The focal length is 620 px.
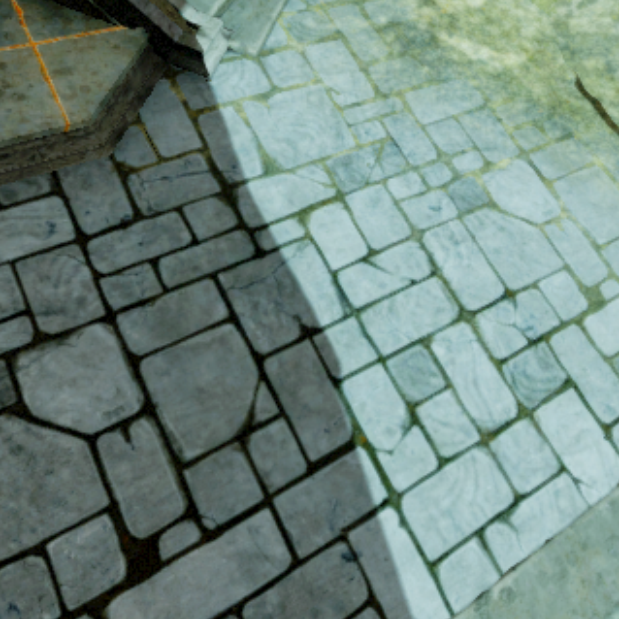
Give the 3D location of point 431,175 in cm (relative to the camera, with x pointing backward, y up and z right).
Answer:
(-604, 137, 125)

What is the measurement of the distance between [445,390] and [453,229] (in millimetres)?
1571

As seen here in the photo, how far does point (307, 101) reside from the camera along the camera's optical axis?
6.15 m

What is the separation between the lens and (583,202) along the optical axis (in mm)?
6209

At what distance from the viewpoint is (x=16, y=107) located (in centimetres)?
530

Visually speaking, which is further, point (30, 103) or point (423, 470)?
point (30, 103)

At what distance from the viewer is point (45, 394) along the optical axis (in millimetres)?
4832

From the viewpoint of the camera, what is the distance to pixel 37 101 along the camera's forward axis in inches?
211

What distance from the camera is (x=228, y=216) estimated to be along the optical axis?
554 cm

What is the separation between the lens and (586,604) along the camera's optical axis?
4776 millimetres

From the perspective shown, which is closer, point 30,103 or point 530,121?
point 30,103

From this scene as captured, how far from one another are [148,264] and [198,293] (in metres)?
0.47

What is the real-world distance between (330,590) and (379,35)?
5434mm

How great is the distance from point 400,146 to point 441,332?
1995mm

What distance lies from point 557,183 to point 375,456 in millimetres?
3492

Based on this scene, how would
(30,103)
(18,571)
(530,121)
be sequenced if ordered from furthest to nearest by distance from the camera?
(530,121)
(30,103)
(18,571)

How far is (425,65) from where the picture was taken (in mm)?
6603

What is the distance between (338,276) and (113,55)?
2.86 meters

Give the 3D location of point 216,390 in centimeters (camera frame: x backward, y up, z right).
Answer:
(-500, -57, -66)

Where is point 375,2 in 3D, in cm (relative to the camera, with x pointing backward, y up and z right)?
(-685, 363, 78)

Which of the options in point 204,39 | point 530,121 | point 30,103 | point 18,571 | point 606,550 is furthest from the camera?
point 530,121

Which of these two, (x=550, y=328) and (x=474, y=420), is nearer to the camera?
(x=474, y=420)

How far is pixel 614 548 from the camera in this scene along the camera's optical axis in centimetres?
495
